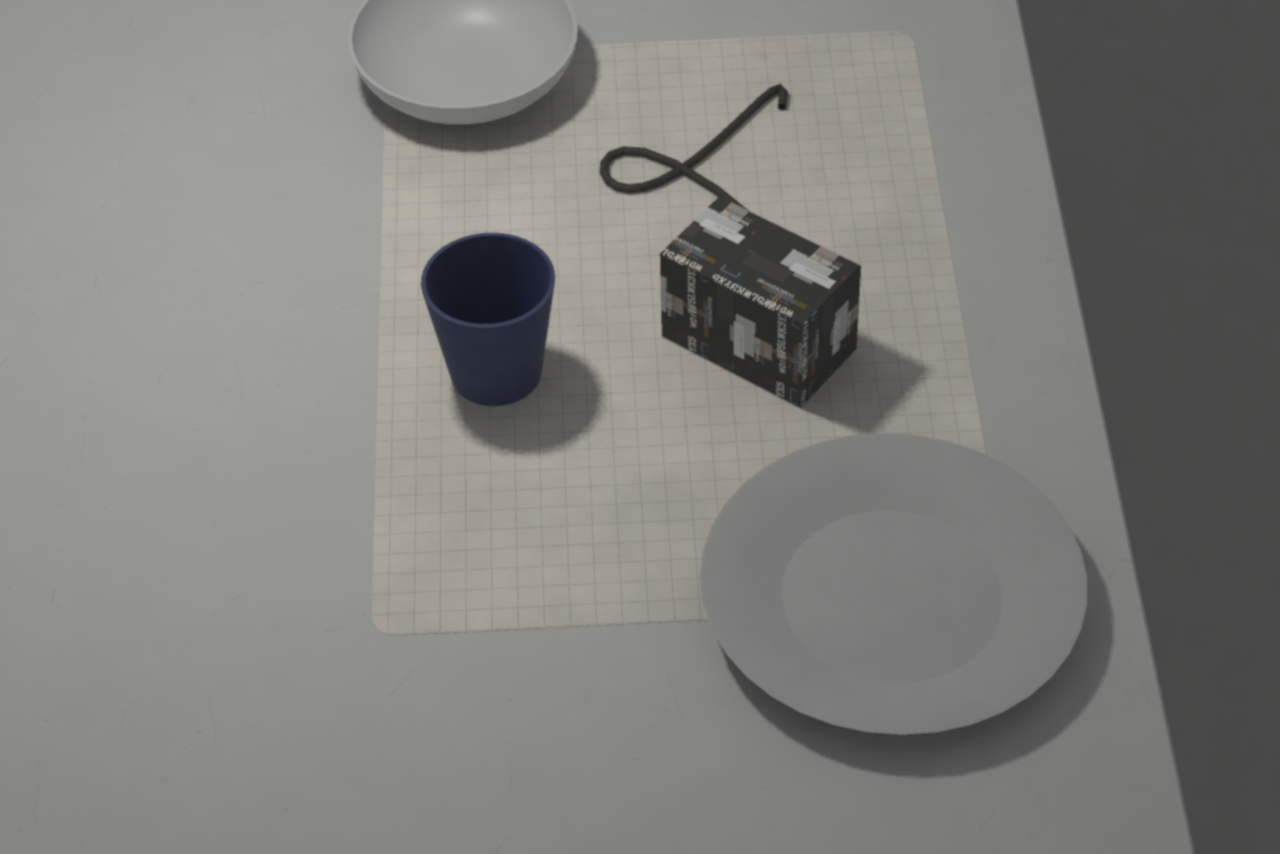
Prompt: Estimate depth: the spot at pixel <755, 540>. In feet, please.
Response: 5.6 feet.

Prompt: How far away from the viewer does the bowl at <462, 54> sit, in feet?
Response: 6.7 feet.

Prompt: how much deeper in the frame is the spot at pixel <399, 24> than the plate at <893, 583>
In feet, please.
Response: 1.2 feet.

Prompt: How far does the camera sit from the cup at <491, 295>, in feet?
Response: 6.0 feet.

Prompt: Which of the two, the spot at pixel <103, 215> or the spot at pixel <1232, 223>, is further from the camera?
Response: The spot at pixel <1232, 223>.

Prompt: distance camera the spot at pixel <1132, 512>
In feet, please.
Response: 8.3 feet.

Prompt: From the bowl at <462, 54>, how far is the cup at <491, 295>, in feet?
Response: 1.0 feet.

